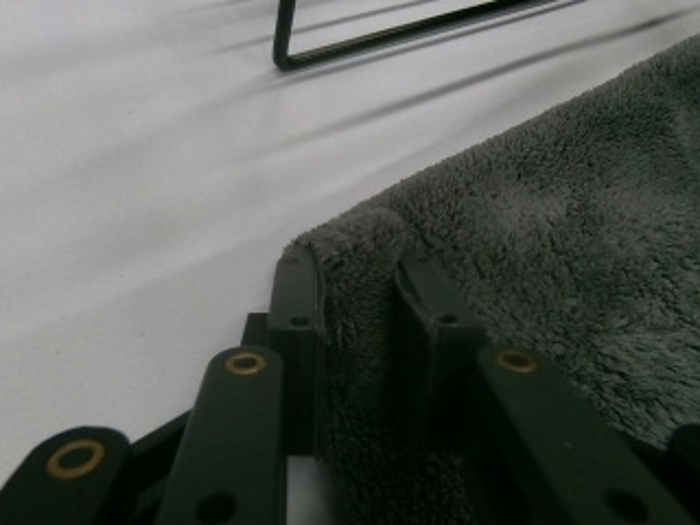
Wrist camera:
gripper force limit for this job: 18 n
Operator: Please determine how far apart the towel at (x=587, y=243) and the surface at (x=460, y=331) are. Report lengths in cm. Leave out the unit.
Robot: 5.4
Operator: how far away is the towel at (x=587, y=243) from the camera in this shot
Report lengths in cm. Leave out the unit.
Robot: 11.0
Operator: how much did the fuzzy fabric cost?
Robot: can't tell from a photo
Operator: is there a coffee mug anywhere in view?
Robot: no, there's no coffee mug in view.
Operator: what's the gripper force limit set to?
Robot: 18 n
Operator: Report the depth value at the surface at (x=193, y=243). Report lengths in cm. Leave out the unit.
Robot: 11.6
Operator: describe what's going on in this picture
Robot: a black gripper has its two fingers around the corner of a fuzzy grey cloth. the cloth lies on a plain white surface, and part of a thin dark bar with a bend in it shows at the top.
Operator: What's farther from the viewpoint: the surface at (x=477, y=60) or the surface at (x=92, y=289)?
Robot: surface at (x=477, y=60)
